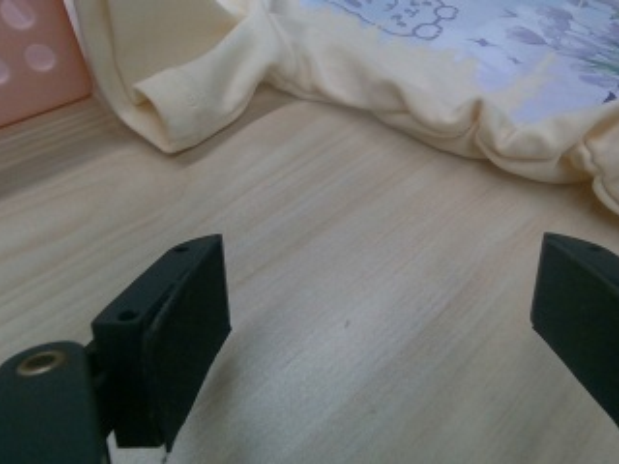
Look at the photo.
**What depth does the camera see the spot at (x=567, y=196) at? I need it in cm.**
~15.5 centimetres.

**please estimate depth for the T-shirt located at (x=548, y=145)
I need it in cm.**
~14.0 centimetres.

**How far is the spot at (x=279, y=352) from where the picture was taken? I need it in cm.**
~11.3 centimetres.

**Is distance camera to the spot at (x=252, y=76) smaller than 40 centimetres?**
Yep.

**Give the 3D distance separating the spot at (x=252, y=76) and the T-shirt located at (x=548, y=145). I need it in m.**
~0.114 metres.

